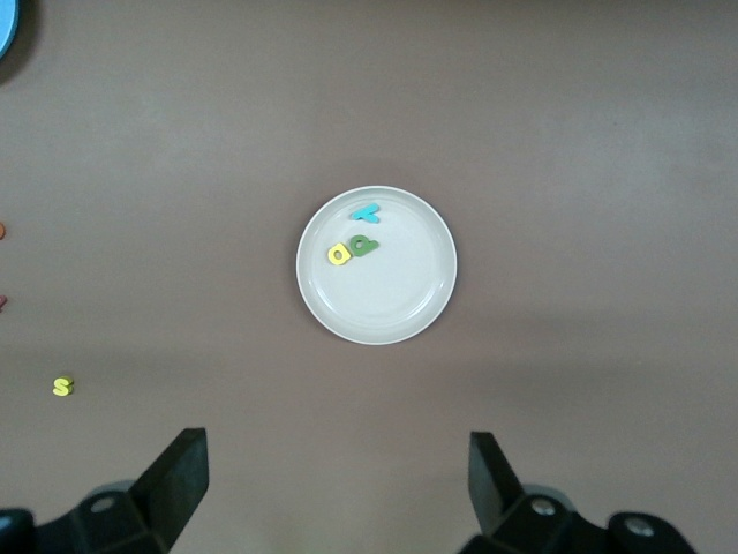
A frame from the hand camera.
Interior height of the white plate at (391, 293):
2 cm
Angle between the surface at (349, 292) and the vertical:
88°
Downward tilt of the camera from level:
81°
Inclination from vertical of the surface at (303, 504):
90°
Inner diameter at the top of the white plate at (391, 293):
18 cm
